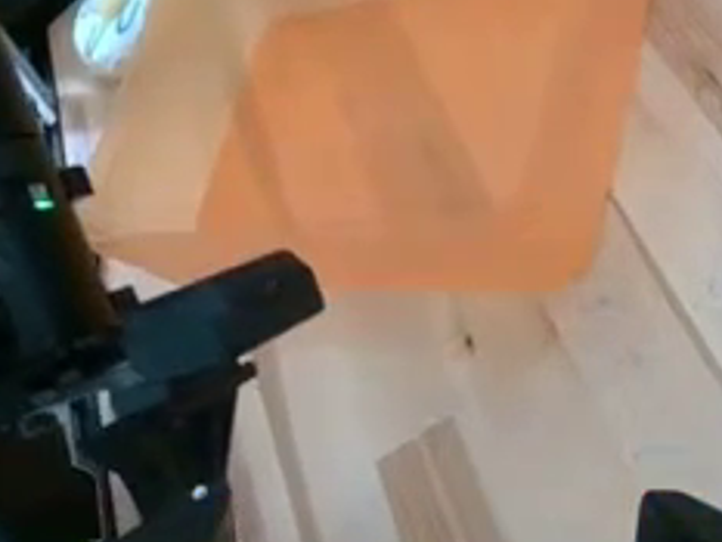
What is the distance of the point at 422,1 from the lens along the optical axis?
52.4cm

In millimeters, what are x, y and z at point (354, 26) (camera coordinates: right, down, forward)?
(-4, -128, 547)

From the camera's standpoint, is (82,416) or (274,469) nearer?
(82,416)

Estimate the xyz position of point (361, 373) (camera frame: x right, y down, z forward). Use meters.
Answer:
(0.000, 0.045, 0.435)

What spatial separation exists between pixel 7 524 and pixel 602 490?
0.655ft

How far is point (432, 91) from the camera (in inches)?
19.28

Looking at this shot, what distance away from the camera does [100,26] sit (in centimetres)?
67.6

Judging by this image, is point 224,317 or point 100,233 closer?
point 224,317

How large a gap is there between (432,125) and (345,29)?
0.331 feet

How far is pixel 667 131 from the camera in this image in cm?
40.2

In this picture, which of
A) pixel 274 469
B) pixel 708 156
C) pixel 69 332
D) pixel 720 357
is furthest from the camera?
pixel 274 469

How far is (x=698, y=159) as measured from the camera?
1.272ft

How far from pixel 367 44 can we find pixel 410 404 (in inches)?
8.25

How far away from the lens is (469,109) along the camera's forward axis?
470mm

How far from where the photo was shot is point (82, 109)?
0.678 metres

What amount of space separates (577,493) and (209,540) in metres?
0.282

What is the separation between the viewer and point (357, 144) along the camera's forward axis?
50.5cm

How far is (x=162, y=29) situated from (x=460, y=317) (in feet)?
0.789

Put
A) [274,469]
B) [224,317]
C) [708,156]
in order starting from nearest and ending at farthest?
[224,317]
[708,156]
[274,469]

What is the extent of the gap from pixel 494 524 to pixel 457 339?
82 mm

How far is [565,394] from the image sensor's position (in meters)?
0.373

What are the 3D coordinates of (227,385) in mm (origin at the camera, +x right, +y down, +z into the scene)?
(-41, 35, 308)

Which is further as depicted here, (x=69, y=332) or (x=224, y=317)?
(x=69, y=332)
